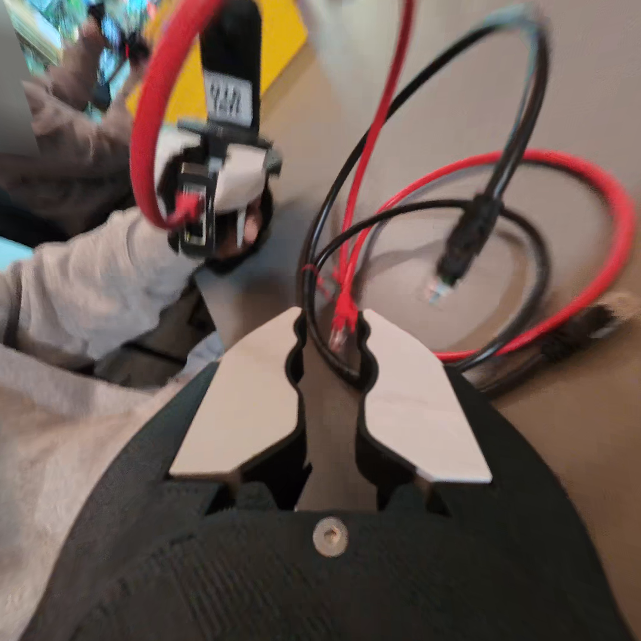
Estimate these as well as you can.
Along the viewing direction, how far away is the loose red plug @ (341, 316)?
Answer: Approximately 20.0cm.
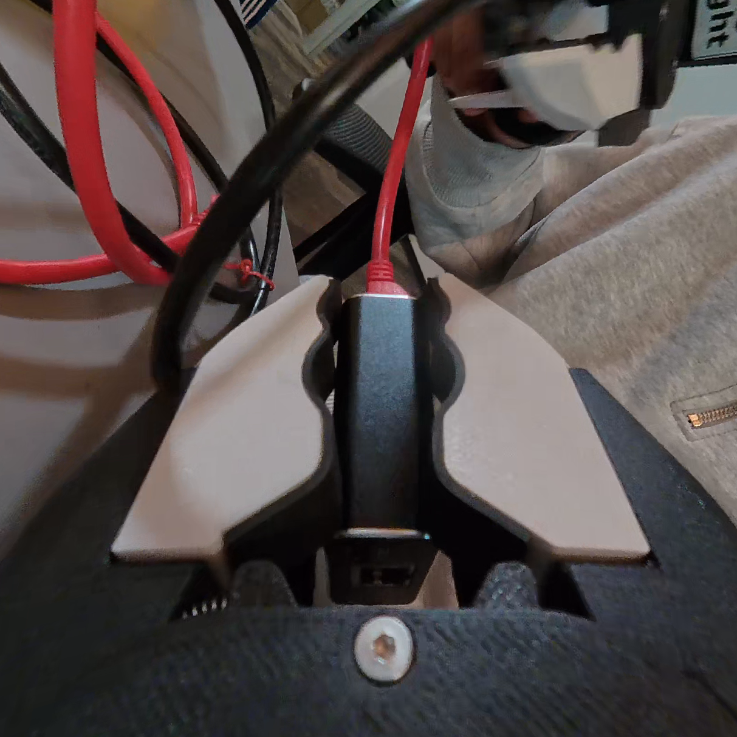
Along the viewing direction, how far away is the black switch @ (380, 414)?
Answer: Approximately 10.4cm.
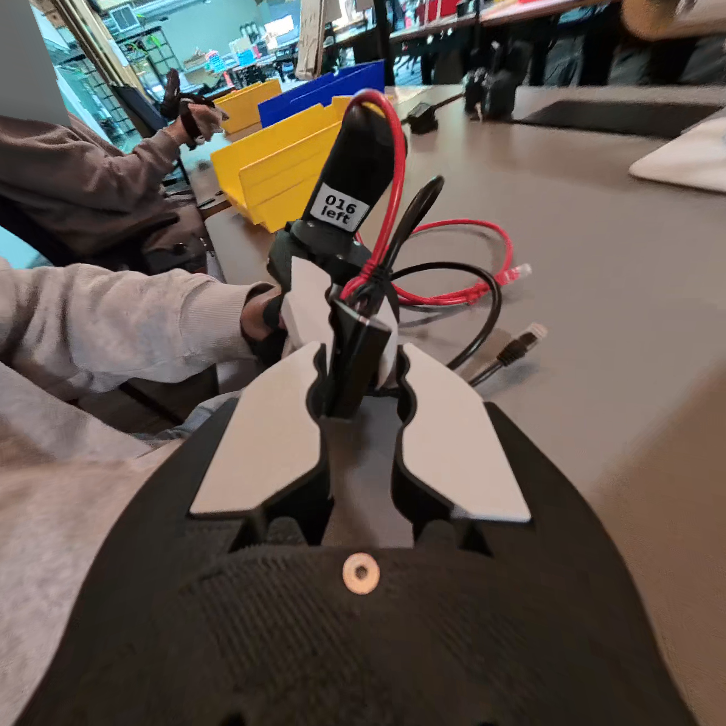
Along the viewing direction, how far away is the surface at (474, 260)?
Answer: Approximately 33.4cm.
